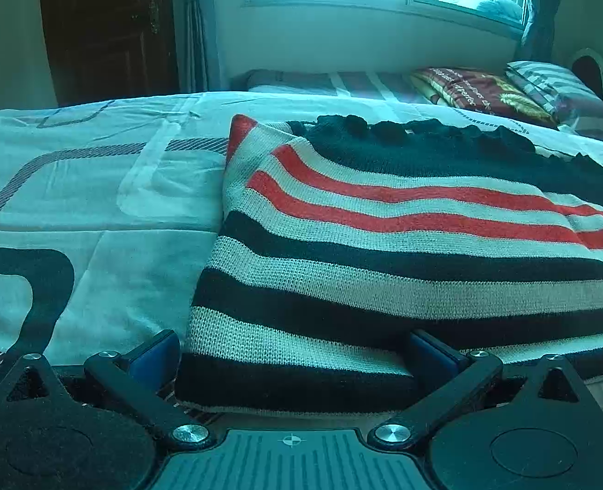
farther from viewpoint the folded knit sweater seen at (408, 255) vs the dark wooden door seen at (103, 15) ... The dark wooden door.
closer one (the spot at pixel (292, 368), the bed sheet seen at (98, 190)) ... The spot at pixel (292, 368).
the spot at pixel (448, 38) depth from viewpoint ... 155.3 centimeters.
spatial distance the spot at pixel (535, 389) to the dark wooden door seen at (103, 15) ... 209.7 centimeters.
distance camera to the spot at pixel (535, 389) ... 6.9 centimeters.
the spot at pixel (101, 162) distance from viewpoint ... 26.7 centimeters.
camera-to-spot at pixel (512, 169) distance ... 26.6 centimeters.
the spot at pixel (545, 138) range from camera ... 36.9 centimeters.
